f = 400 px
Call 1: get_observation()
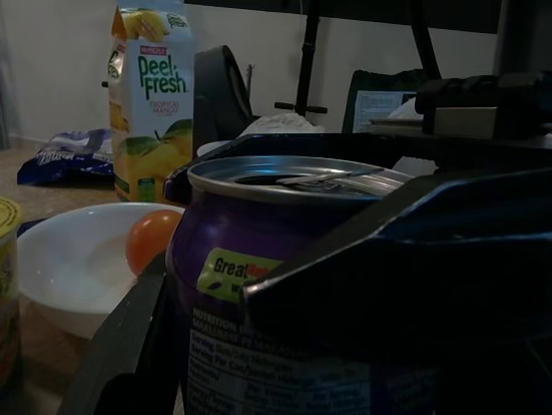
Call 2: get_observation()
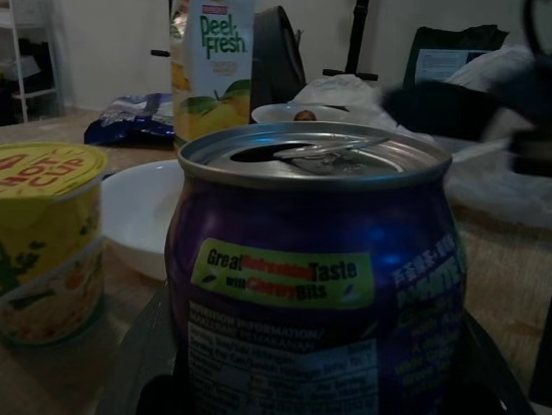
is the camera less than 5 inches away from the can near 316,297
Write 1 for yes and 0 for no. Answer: 1
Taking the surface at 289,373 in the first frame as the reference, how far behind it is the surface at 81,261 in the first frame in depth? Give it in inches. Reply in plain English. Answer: It's 10.8 inches farther away.
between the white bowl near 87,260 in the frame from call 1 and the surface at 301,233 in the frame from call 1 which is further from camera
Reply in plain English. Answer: That's the white bowl near 87,260 in the frame from call 1.
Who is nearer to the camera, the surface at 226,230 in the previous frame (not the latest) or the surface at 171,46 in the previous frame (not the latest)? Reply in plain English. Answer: The surface at 226,230 in the previous frame (not the latest), it seems.
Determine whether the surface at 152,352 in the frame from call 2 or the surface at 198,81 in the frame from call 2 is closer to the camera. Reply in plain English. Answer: The closer one is the surface at 152,352 in the frame from call 2.
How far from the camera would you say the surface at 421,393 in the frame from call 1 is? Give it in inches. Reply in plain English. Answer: Approximately 2.5 inches.
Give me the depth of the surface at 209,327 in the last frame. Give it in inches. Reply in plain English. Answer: It's 2.4 inches away.
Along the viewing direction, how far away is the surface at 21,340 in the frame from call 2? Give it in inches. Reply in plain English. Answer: Somewhere near 9.3 inches.
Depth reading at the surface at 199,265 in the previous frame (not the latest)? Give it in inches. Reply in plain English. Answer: That's 2.5 inches.
